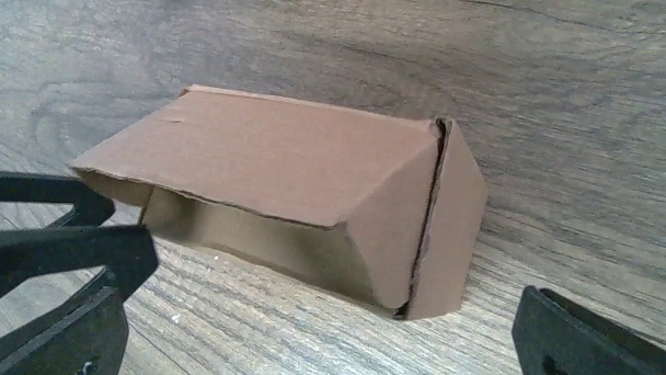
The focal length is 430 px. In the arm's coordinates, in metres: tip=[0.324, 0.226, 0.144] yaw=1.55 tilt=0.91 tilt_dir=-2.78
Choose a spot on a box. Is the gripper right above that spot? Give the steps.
Box: at (355, 203)
Going straight down, the gripper lands at: (437, 322)
Offset right in the image ≈ 0.009 m (measured parallel to the ground, though from here the point appears left of the landing spot)
Offset up in the image ≈ 0.024 m
Image right, in the arm's axes = (cos(yaw), sin(yaw)) = (cos(1.55), sin(1.55)) = (0.021, 1.000)
Image up, in the arm's axes = (-sin(yaw), cos(yaw)) = (-1.000, 0.021)
Move = offset right * image right + offset up * image up = 0.009 * (0.021, 1.000) + 0.024 * (-1.000, 0.021) = (-0.024, 0.010) m
Goal = tip + move = (0.324, 0.226) + (-0.024, 0.010) = (0.300, 0.236) m
Distance to move = sqrt((-0.024)^2 + 0.010^2) = 0.026 m
Lined up (within 0.02 m)? 0.026 >= 0.02, so no
